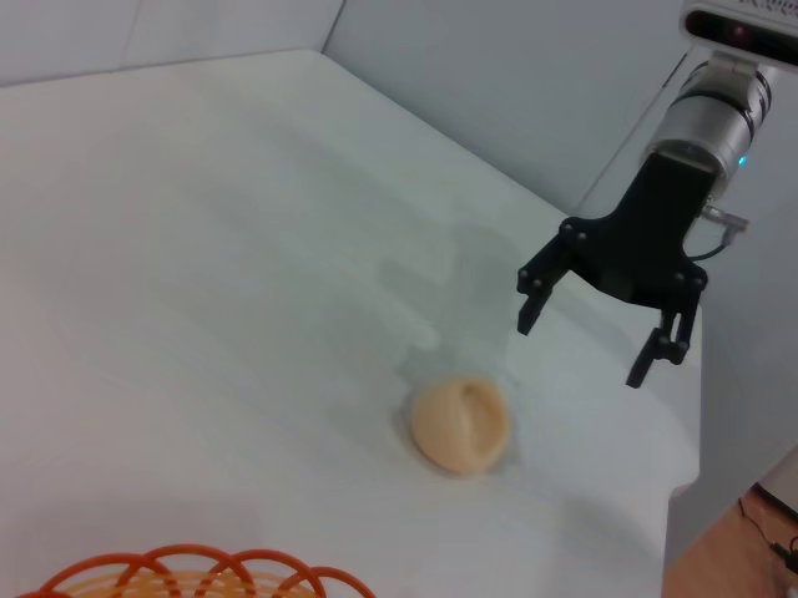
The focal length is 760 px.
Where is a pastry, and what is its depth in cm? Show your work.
Position in the image: (461, 425)
Opposite edges: (409, 426), (510, 426)
Size in pixels = 510 - 409 = 101 px
Actual size ~ 6.3 cm
Depth = focal length * actual size / size in pixels = 760 * 6.3 / 101 = 47.4 cm
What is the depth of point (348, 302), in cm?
55.1
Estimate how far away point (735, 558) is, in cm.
174.6
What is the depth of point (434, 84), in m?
0.940
